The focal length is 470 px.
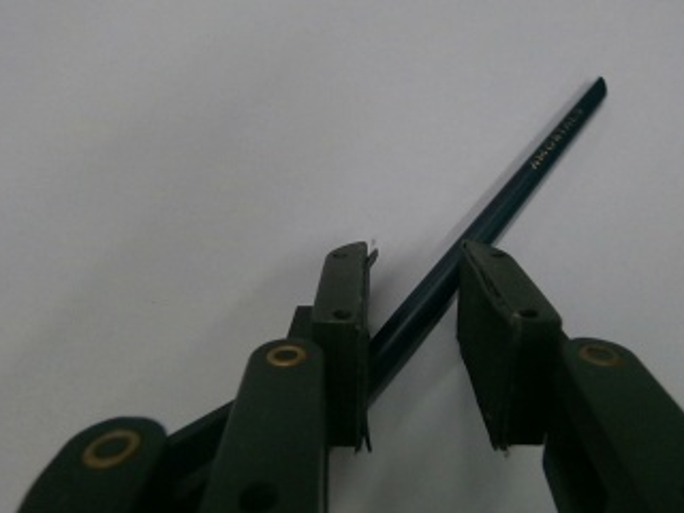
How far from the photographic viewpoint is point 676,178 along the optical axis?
118 mm

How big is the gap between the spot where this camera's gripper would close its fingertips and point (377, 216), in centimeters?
2.0

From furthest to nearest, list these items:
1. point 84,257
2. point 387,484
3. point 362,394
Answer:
point 84,257 → point 387,484 → point 362,394

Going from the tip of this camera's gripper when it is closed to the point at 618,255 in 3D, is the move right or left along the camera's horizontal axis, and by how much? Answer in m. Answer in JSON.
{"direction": "right", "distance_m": 0.054}

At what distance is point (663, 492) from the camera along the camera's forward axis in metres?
0.04

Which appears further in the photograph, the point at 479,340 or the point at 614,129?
the point at 614,129

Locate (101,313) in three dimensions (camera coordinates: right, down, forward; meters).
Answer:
(-0.058, 0.014, 0.115)

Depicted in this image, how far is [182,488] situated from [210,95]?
0.11 m

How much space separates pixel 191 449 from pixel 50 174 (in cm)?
9.8

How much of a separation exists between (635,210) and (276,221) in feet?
0.30

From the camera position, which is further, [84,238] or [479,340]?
[84,238]

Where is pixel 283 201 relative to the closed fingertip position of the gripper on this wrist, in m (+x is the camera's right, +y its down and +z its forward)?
(-0.031, -0.022, 0.009)

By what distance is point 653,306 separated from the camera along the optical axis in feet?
0.35

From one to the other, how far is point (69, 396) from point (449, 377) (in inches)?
3.45

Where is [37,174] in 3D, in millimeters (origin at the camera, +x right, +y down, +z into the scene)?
(-81, -22, 128)

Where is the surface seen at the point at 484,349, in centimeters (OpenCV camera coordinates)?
(2.4, 1.6, 7.8)

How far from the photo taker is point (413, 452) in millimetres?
101

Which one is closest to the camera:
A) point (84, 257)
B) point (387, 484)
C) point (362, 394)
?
point (362, 394)

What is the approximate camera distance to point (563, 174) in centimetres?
12.0

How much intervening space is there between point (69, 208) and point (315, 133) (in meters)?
0.07

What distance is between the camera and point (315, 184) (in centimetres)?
12.3

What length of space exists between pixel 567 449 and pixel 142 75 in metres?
0.14

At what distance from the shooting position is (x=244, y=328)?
0.368 feet

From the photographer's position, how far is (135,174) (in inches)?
4.98

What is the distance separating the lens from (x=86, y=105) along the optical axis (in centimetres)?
13.4

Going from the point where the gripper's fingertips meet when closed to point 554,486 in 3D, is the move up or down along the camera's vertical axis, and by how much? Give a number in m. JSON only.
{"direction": "down", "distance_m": 0.026}

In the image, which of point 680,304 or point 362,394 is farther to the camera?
point 680,304
